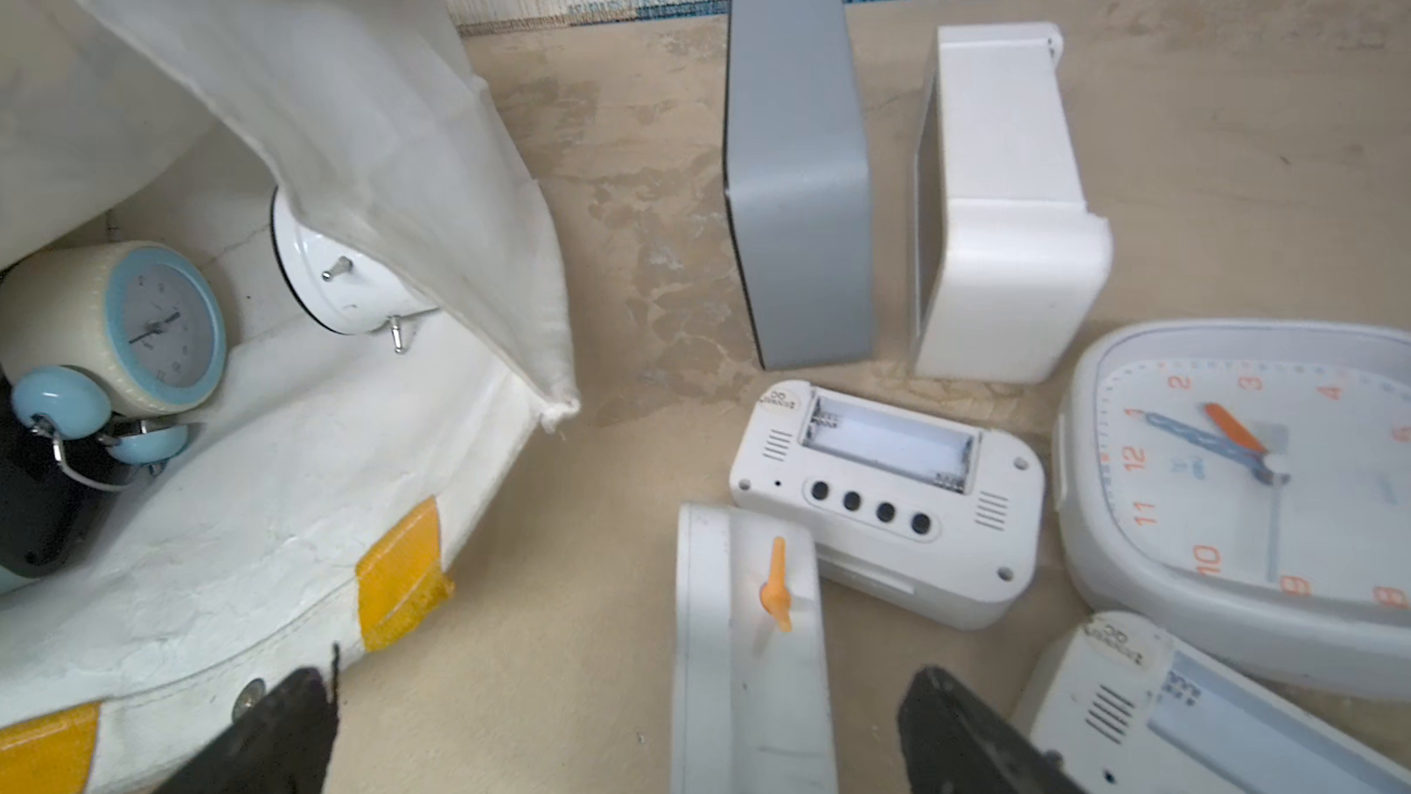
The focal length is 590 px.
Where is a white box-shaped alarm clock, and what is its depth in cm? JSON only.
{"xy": [1009, 254], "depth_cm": 18.4}
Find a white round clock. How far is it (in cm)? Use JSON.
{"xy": [1260, 454], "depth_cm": 16.4}
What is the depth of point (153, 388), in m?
0.282
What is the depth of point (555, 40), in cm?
48.9
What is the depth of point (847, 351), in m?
0.227
